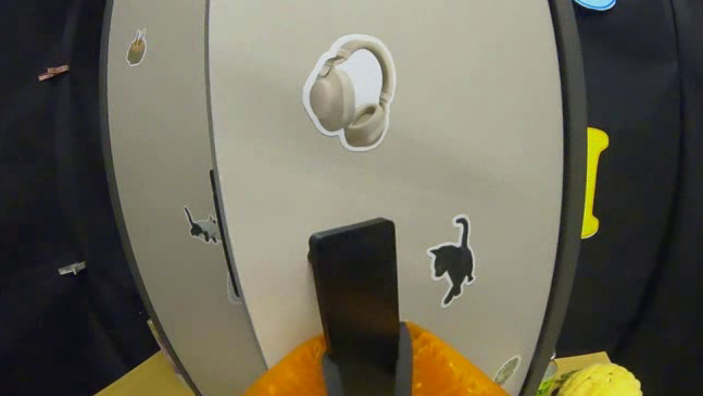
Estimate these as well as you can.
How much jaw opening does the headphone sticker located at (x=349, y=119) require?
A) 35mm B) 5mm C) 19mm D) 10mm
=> A
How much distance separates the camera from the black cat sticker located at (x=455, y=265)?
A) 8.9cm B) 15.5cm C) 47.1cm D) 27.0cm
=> B
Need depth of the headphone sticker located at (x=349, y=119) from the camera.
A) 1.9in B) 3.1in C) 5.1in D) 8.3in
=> C
